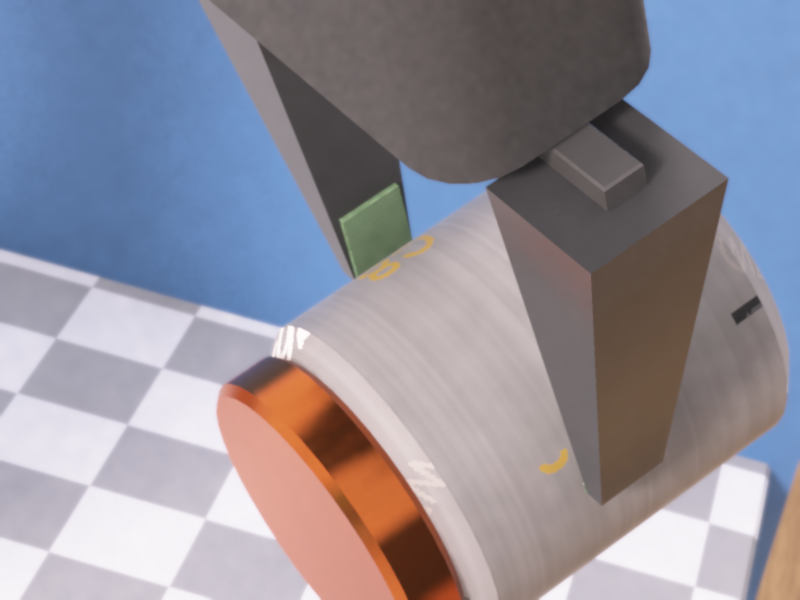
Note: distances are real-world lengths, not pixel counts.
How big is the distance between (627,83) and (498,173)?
0.097 ft

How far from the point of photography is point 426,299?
0.55 m

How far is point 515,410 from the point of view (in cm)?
54.1

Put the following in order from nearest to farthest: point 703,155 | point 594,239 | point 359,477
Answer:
point 594,239, point 359,477, point 703,155

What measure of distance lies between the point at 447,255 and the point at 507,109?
11.1 cm

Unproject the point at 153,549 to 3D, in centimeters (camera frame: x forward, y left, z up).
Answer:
(94.5, 8.9, -9.0)

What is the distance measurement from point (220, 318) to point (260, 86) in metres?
0.54

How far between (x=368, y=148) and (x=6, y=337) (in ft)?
1.63

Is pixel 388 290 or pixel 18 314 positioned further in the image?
pixel 18 314

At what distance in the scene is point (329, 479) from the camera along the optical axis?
0.53 metres

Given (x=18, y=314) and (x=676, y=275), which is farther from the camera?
(x=18, y=314)

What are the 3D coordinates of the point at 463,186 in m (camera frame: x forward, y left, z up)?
(1.043, -0.025, 0.045)

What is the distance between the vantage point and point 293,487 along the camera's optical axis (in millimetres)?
558

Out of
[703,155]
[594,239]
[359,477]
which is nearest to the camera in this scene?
[594,239]

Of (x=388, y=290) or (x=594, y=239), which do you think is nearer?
(x=594, y=239)

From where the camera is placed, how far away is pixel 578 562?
566mm

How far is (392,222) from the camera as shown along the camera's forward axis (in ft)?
1.94

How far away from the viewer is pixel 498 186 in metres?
0.47

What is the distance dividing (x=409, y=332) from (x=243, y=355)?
0.53 meters

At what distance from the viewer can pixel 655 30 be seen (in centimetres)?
99.4

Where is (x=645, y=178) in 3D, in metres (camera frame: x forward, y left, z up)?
(0.463, -0.044, 0.022)

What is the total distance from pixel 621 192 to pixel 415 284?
10.3 cm

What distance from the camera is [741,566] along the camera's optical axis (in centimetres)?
100.4
